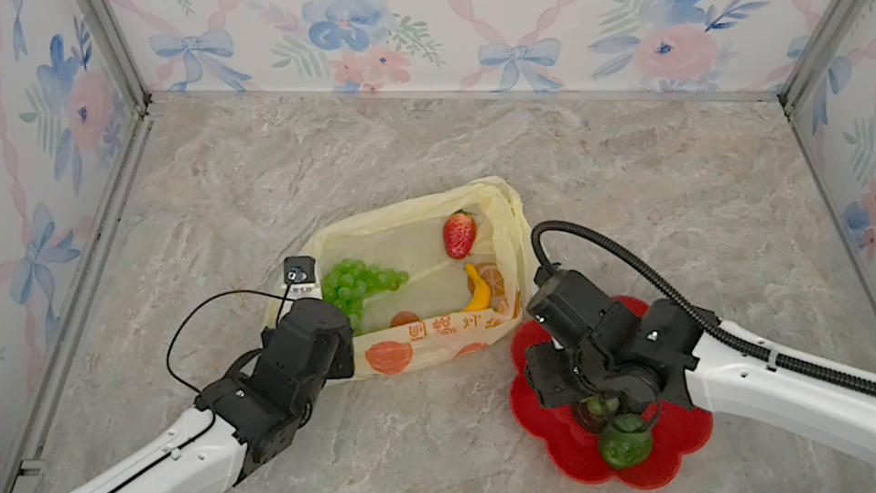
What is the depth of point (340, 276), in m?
0.931
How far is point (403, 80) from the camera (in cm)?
124.1
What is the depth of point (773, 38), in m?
1.179
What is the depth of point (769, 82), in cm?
126.4
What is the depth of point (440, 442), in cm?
85.6
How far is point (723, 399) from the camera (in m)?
0.544
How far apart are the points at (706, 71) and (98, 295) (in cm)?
107.4
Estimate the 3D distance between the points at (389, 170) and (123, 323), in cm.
45.3
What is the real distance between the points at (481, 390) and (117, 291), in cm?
54.1
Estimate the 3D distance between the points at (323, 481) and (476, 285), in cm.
32.4
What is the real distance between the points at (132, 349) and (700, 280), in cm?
80.8
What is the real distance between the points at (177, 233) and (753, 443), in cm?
85.1
